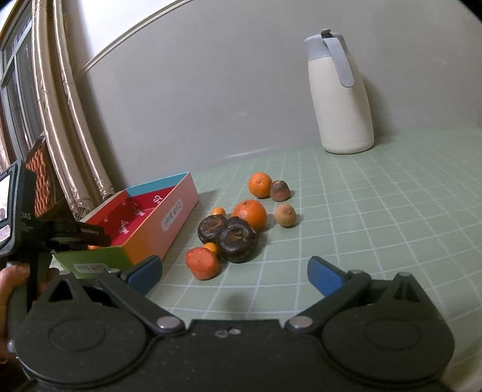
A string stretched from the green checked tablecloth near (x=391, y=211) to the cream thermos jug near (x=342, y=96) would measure 0.272 m.
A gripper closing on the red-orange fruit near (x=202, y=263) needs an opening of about 0.030 m.
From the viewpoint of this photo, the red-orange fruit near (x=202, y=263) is 0.222 m away.
